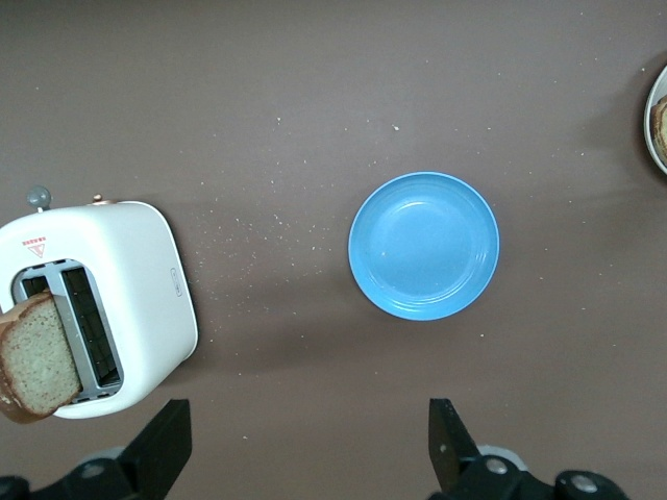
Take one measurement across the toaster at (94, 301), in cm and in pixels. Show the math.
Physical size ≈ 21.4 cm
Opposite edges: (68, 207), (125, 408)
Size in the image = sqrt((125 - 68)^2 + (408 - 207)^2) = 209 px
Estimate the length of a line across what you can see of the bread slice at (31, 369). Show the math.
Physical size ≈ 10.4 cm
Opposite edges: (13, 309), (46, 415)
Size in the image = sqrt((46 - 13)^2 + (415 - 309)^2) = 111 px
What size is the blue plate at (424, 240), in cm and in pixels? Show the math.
Physical size ≈ 19.7 cm
Opposite edges: (370, 299), (477, 192)
Size in the image = sqrt((477 - 370)^2 + (299 - 192)^2) = 151 px
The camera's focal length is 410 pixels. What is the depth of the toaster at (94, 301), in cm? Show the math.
Depth = focal length * physical size / size in the image = 410 * 21.4 / 209 = 42.0 cm
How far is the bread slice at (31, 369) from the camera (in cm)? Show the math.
Depth = focal length * physical size / size in the image = 410 * 10.4 / 111 = 38.4 cm
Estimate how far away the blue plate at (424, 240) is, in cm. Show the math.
Depth = focal length * physical size / size in the image = 410 * 19.7 / 151 = 53.5 cm
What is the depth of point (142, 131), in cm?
53.5
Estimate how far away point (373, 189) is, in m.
0.544
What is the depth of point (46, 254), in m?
0.395
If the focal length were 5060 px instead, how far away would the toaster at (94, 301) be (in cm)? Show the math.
Depth = focal length * physical size / size in the image = 5060 * 21.4 / 209 = 518.1 cm
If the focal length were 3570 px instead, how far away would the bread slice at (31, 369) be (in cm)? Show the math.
Depth = focal length * physical size / size in the image = 3570 * 10.4 / 111 = 334.5 cm
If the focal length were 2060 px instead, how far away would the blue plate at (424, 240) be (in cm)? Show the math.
Depth = focal length * physical size / size in the image = 2060 * 19.7 / 151 = 268.8 cm
